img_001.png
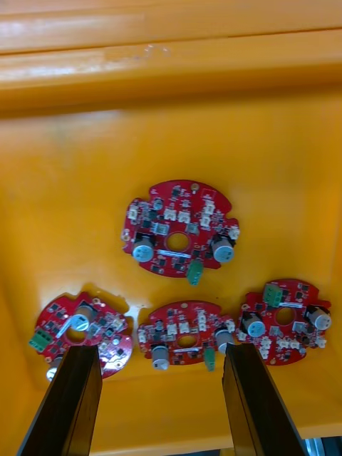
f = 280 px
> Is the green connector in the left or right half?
left
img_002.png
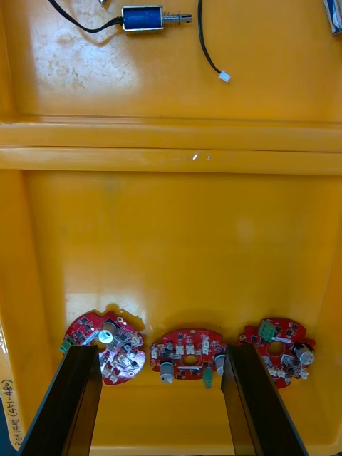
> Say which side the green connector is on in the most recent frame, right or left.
right
